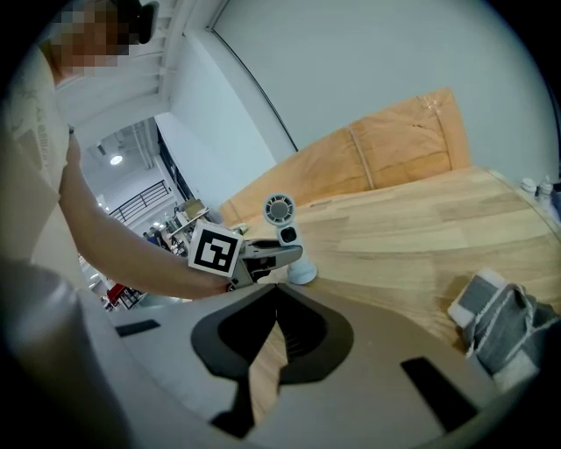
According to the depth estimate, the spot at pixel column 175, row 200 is 490.9 cm from the camera.
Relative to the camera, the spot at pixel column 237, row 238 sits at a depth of 18.0 cm.
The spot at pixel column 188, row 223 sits 145.2 cm from the camera.
